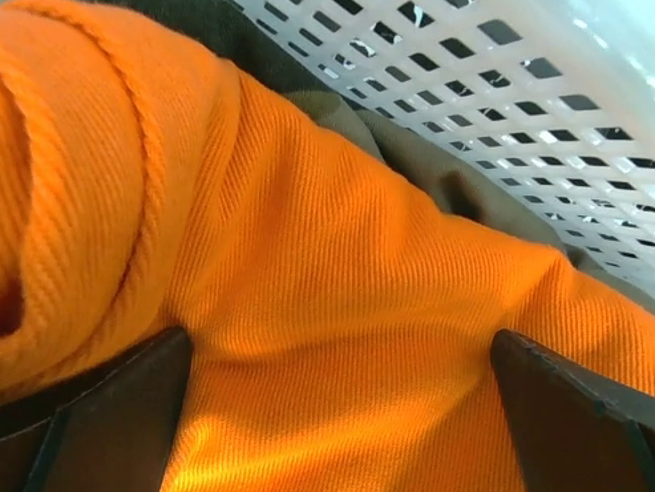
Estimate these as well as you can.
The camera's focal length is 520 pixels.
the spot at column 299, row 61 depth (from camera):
16.7 centimetres
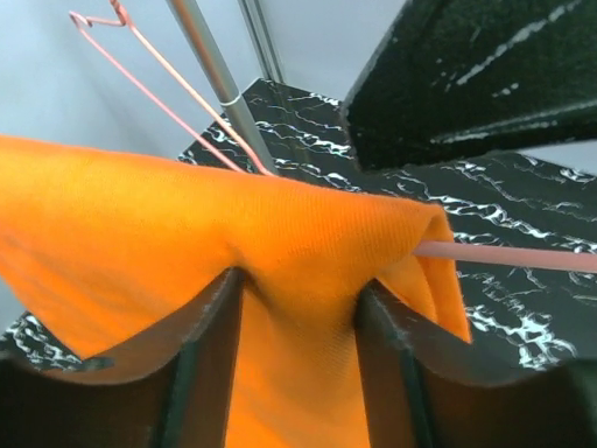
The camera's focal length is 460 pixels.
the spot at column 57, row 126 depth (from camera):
61.5 centimetres
